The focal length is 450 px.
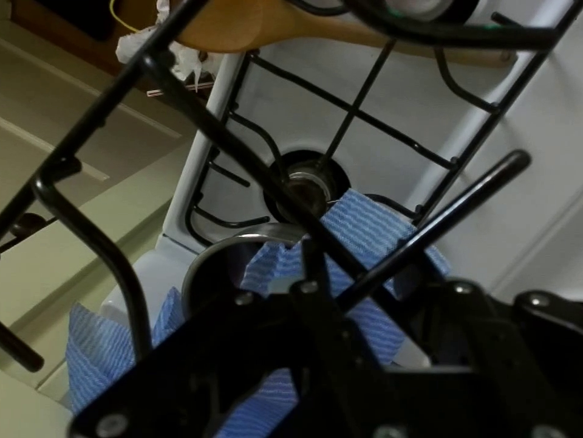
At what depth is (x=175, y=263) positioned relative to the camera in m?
0.527

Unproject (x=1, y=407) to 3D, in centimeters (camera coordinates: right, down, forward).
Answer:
(-27.8, 18.1, 41.7)

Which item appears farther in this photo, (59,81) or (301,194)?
(59,81)

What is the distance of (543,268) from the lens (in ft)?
1.539

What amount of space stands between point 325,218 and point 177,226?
0.228 m

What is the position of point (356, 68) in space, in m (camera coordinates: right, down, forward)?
(0.060, -0.141, 0.422)

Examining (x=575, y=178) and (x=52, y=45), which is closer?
(x=575, y=178)

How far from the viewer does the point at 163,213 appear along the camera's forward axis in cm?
77.6

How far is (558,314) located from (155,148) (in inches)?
46.90

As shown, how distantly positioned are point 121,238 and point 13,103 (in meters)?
0.675

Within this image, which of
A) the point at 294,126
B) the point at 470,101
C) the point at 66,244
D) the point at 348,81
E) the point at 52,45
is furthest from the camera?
the point at 52,45

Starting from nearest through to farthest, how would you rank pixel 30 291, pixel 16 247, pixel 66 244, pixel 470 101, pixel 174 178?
pixel 470 101 < pixel 30 291 < pixel 16 247 < pixel 66 244 < pixel 174 178

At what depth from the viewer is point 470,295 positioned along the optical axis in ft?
0.408

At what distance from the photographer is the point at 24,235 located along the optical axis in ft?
2.252

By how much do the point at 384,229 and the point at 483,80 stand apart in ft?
0.553

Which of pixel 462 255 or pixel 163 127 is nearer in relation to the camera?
pixel 462 255

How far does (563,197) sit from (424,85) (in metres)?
0.161

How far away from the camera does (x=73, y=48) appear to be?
4.725 ft

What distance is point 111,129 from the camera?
118.0 cm

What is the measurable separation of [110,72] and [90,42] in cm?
10.6

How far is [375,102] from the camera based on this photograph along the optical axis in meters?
0.433

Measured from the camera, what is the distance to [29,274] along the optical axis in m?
0.541

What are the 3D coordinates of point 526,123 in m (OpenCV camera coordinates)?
(0.203, -0.082, 0.393)
